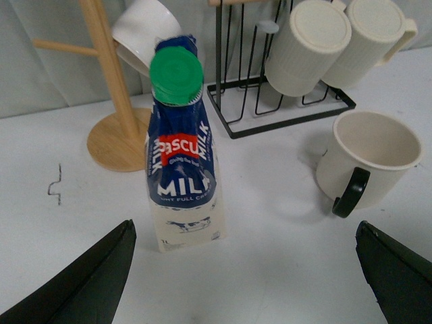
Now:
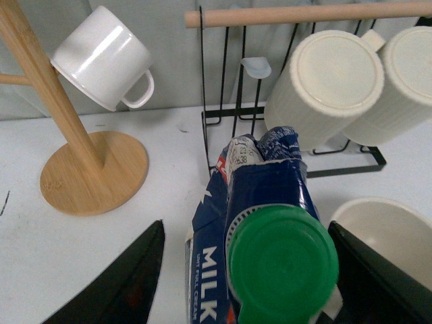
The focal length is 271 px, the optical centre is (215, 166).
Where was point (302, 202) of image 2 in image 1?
moved
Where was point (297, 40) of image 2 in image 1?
[279, 17]
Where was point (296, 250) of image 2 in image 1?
moved
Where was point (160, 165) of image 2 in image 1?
hidden
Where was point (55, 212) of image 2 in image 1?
[107, 173]
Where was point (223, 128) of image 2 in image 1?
[227, 97]
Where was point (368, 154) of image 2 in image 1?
[341, 102]
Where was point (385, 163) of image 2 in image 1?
[354, 104]
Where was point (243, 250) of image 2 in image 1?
moved
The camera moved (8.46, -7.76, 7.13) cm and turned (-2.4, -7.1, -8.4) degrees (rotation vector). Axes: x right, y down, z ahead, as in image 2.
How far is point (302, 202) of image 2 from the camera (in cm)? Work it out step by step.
Same point in image 1: it moved, so can't triangulate
Depth ≈ 7.4 cm
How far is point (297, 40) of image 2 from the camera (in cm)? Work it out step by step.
Same point in image 1: (279, 17)
Lens distortion: small
Corrected for the turn = (279, 17) rotated by (2.4, 7.1, 8.4) degrees = (342, 9)
Disparity in x = 342 - 297 = 45 px
Pixels from centre = 342 - 215 = 127 px
Depth = (focal length * move right - pixels from centre * move ahead) / disparity = (271 * 8.46 - 127 * 7.13) / 45 = (2292.66 - 905.51) / 45 = 1387.15 / 45 = 30.8 cm
